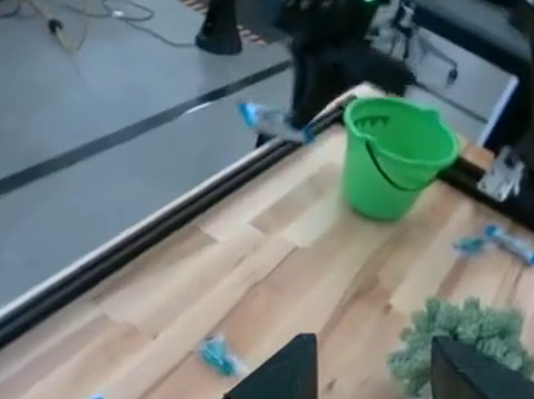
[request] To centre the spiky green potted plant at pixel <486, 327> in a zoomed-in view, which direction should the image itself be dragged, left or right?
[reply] Left
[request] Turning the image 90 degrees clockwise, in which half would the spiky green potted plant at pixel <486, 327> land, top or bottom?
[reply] Bottom
